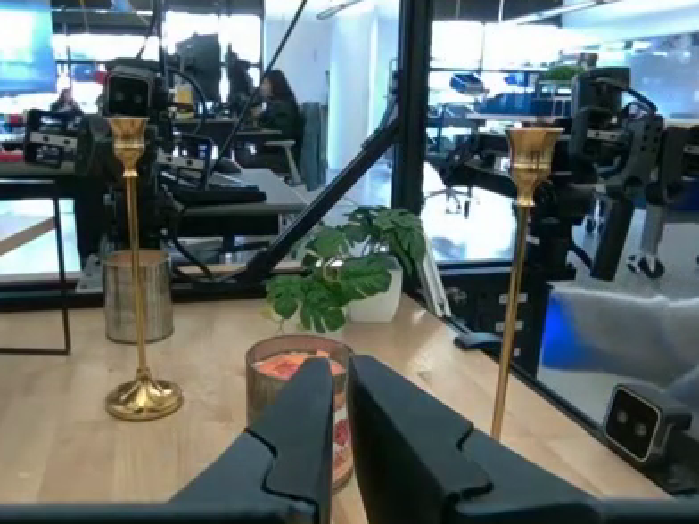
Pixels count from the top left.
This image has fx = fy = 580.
Is the gap between the fingertips and the gold holder at pixel (145, 400) smaller than 90 centimetres?
A: No B: Yes
-> B
